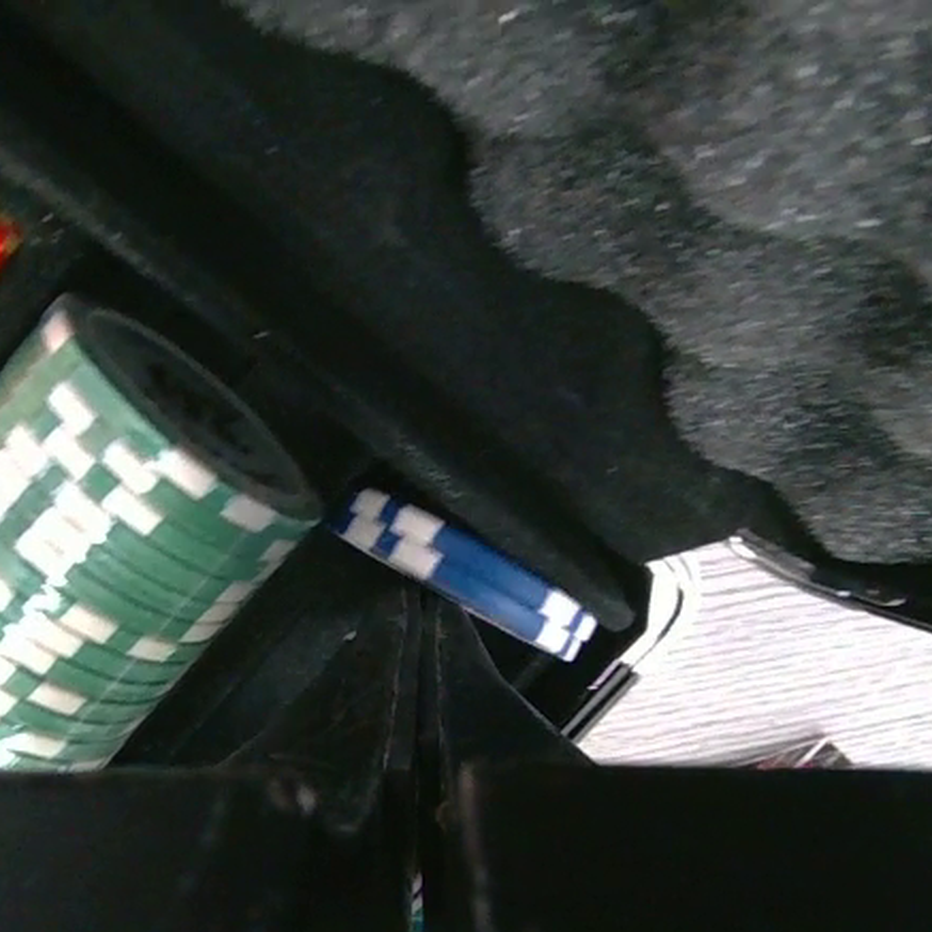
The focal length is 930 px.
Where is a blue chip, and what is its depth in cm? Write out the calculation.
Pixel: (404, 517)
Edges: (357, 495), (595, 623)
Size in pixels = sqrt((595 - 357)^2 + (623 - 495)^2) = 270 px
Real size: about 3.6 cm
Depth = focal length * real size / size in pixels = 930 * 3.6 / 270 = 12.4 cm
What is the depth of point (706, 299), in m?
0.09
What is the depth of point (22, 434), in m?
0.10
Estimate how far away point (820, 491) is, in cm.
10.8
